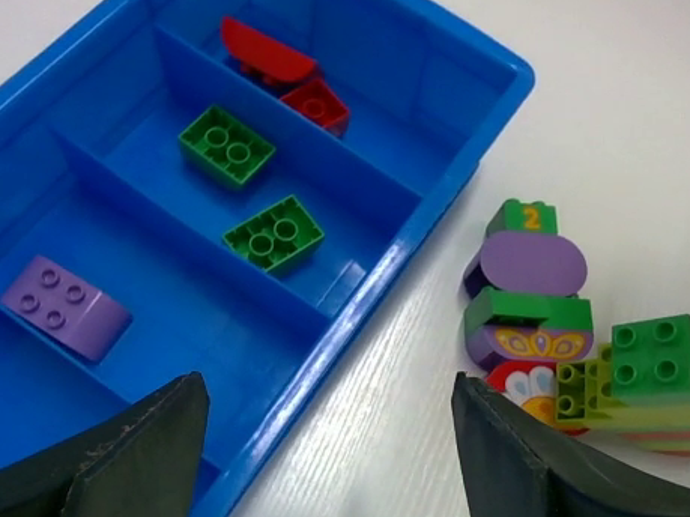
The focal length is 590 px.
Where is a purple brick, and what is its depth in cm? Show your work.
Location: (66, 305)
Edge pixels: (19, 275), (114, 341)
Apparent span = sqrt((114 - 19)**2 + (341 - 275)**2) = 116 px
True span ~ 5.9 cm
Distance = focal length * true span / apparent span = 590 * 5.9 / 116 = 30.0 cm
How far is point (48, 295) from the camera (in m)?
0.298
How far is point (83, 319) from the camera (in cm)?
29.7
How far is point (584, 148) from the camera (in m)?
0.401
